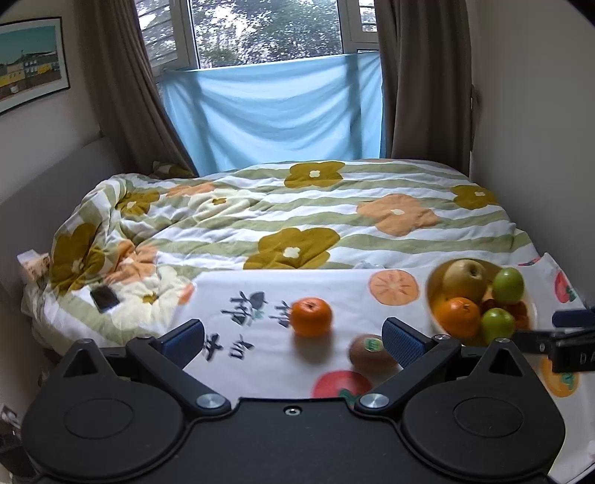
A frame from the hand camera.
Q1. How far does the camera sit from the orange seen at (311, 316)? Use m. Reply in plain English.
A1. In this image, the depth of the orange seen at (311, 316) is roughly 0.347 metres.

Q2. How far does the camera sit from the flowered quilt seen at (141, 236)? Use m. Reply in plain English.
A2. In this image, the depth of the flowered quilt seen at (141, 236) is roughly 0.990 metres.

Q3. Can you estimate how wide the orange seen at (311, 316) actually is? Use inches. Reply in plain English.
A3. For the orange seen at (311, 316), the width is 2.2 inches.

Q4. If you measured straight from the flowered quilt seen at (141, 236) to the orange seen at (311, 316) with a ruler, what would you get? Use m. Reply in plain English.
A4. The estimated distance from the orange seen at (311, 316) to the flowered quilt seen at (141, 236) is 0.913 metres.

